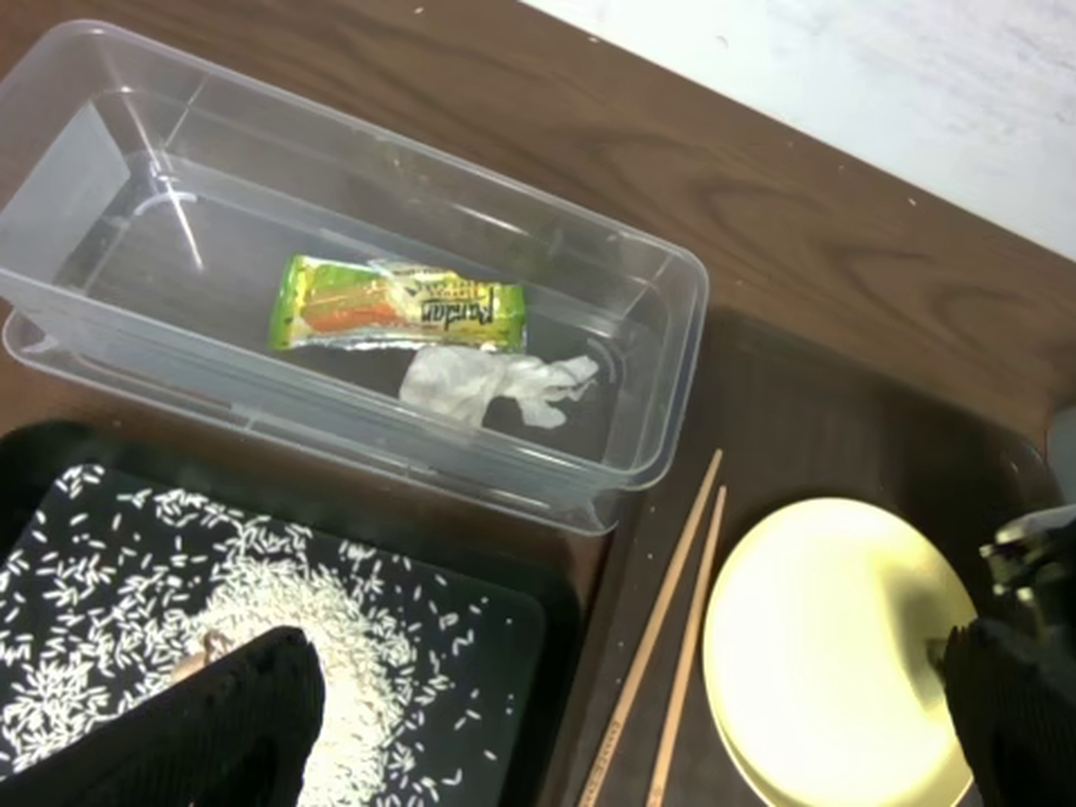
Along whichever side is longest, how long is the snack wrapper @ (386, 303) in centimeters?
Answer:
13.2cm
